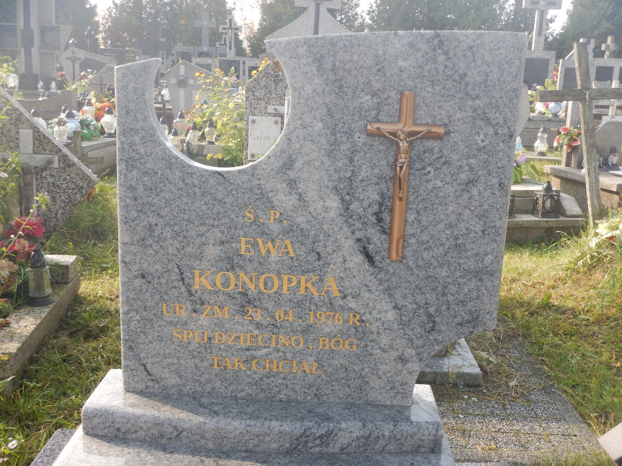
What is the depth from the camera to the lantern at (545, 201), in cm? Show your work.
Edge pixels: (547, 180), (547, 218)
Actual size across the view ≈ 27.4 cm
Apparent size = 218 - 180 = 38 px
Focal length ≈ 670 px
Distance = focal length × actual size / apparent size = 670 × 27.4 / 38 = 483.1 cm
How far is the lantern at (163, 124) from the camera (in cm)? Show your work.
Edge pixels: (161, 117), (166, 135)
Actual size across the view ≈ 18.7 cm
Apparent size = √((166 - 161)² + (135 - 117)²) = 19 px
Distance = focal length × actual size / apparent size = 670 × 18.7 / 19 = 659.4 cm
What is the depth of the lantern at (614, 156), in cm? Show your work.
Edge pixels: (613, 146), (613, 169)
Actual size across the view ≈ 25.0 cm
Apparent size = 169 - 146 = 23 px
Distance = focal length × actual size / apparent size = 670 × 25.0 / 23 = 728.3 cm
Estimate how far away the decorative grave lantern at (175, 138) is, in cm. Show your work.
Edge pixels: (173, 129), (180, 151)
Actual size across the view ≈ 21.5 cm
Apparent size = √((180 - 173)² + (151 - 129)²) = 23 px
Distance = focal length × actual size / apparent size = 670 × 21.5 / 23 = 626.3 cm
